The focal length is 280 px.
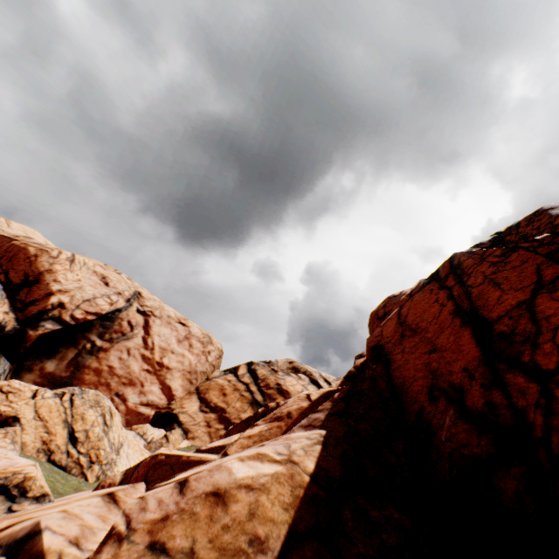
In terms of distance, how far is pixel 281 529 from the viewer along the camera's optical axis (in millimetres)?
5961

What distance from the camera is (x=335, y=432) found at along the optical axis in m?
9.12

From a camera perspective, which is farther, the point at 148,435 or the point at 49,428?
the point at 148,435

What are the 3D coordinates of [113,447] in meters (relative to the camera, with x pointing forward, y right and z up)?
(18.97, -11.29, -11.41)

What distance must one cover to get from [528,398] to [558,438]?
42.5 inches

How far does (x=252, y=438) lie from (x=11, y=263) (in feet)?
95.0

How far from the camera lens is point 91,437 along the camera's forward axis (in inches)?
697

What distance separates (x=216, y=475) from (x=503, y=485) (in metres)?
7.25

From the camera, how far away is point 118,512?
9164mm

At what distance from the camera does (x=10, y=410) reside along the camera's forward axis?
16.0m

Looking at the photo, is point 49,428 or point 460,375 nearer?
point 460,375

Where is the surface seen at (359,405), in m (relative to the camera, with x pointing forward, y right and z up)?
(10.48, 3.00, -4.73)

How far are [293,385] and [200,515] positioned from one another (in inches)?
1242

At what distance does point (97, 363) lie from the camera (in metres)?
29.6

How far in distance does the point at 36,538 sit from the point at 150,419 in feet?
86.1

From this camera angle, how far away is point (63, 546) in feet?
22.9

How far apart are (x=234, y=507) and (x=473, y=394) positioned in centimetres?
764

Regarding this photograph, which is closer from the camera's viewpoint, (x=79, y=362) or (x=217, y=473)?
(x=217, y=473)

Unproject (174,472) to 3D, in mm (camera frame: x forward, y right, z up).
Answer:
(11820, -4451, -8182)

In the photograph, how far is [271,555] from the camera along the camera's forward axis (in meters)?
5.54

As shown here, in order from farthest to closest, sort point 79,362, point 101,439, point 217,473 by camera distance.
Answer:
point 79,362
point 101,439
point 217,473

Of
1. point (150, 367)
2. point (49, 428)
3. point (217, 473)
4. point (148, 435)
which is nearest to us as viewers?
point (217, 473)

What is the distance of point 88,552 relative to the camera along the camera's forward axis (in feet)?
23.6
